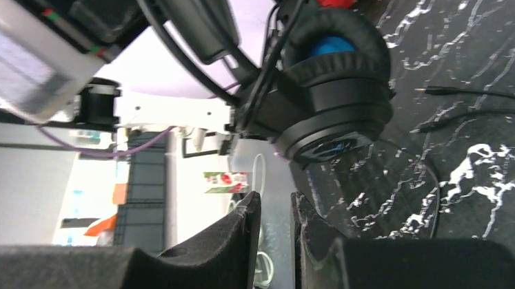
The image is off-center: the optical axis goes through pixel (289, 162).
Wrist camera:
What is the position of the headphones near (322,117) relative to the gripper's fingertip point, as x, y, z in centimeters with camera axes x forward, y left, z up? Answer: (4.8, -2.9, 4.7)
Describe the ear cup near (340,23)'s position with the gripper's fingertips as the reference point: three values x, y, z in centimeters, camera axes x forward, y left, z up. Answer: (9.9, -5.1, 13.4)
